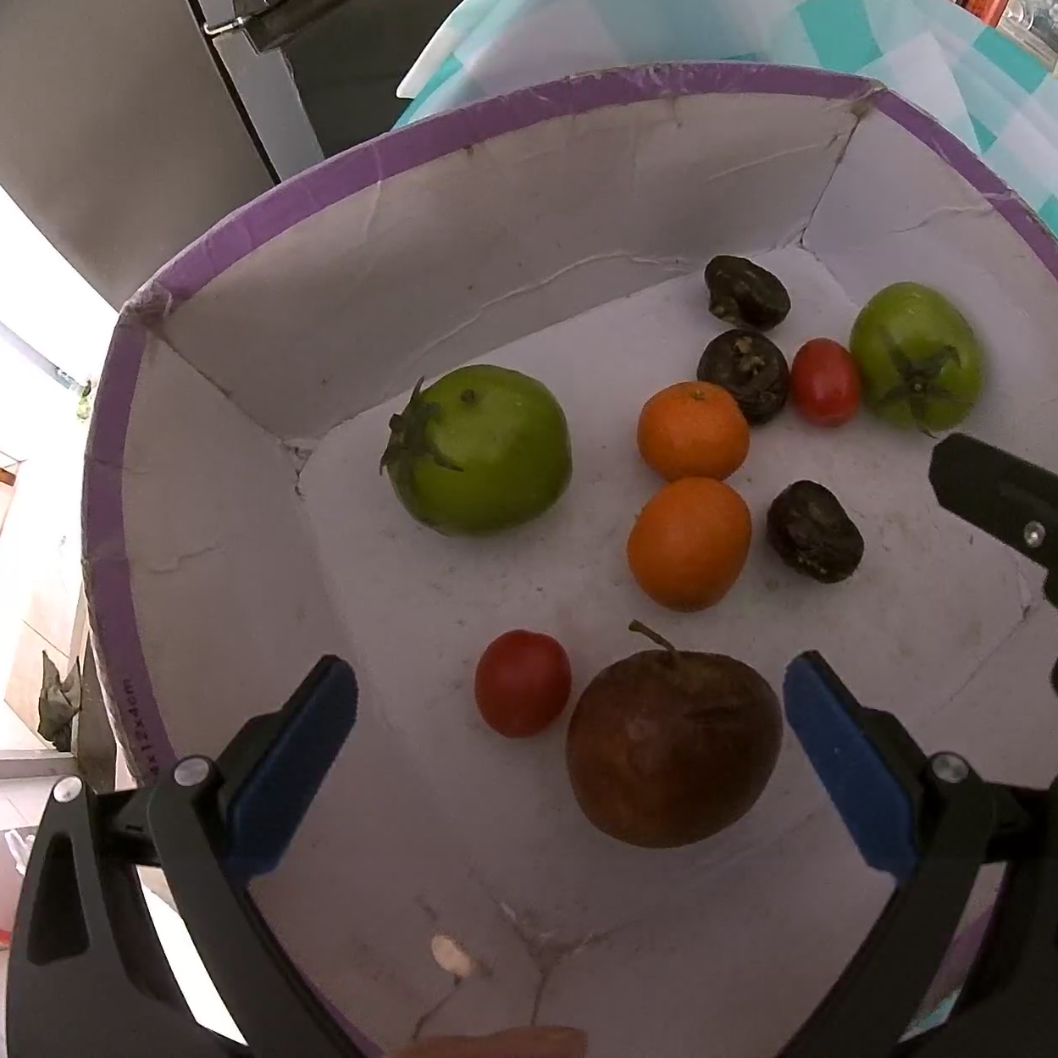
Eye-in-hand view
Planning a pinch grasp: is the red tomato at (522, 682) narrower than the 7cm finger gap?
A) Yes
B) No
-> A
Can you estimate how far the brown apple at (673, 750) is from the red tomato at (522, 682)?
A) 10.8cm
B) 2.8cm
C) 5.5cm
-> C
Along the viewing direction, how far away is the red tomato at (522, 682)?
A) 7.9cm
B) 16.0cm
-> B
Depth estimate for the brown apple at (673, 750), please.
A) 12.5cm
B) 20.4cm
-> A
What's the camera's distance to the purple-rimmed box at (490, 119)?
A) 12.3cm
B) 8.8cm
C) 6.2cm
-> A
